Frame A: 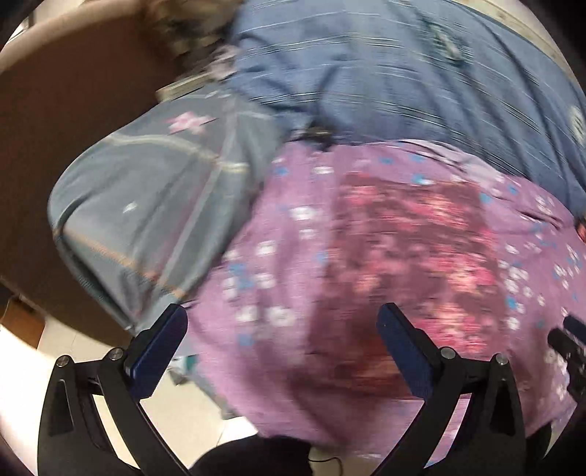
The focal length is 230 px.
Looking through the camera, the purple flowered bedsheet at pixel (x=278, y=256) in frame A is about 268 millimeters away.
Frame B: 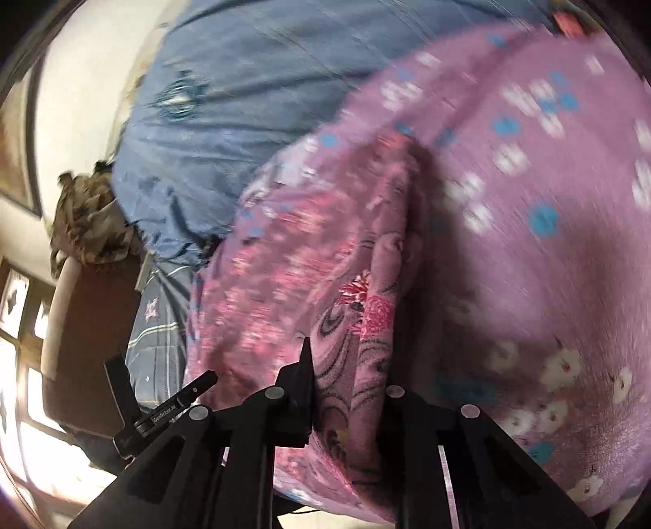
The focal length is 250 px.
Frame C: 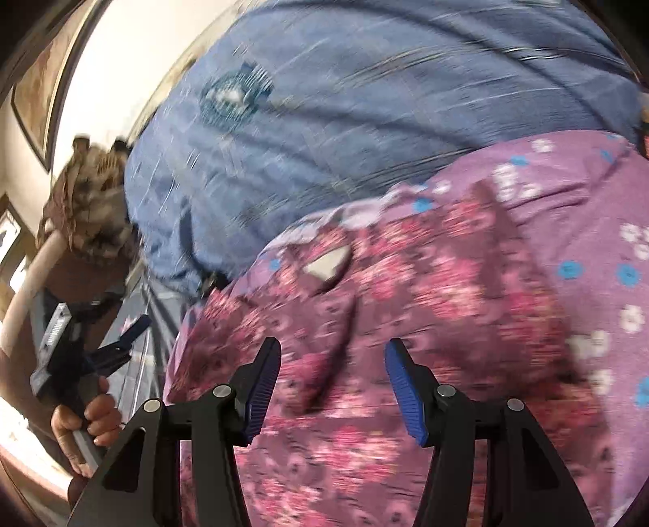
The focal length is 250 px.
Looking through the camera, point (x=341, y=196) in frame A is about 313 millimeters away.
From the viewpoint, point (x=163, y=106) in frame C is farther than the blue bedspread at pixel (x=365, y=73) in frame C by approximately 124 millimeters.
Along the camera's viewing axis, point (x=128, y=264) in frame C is 648 millimeters out.
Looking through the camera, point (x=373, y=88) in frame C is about 243 millimeters away.
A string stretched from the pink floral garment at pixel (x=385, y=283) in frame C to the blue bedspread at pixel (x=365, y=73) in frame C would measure 265 millimeters.
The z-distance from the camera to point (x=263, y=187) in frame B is 433 millimeters.
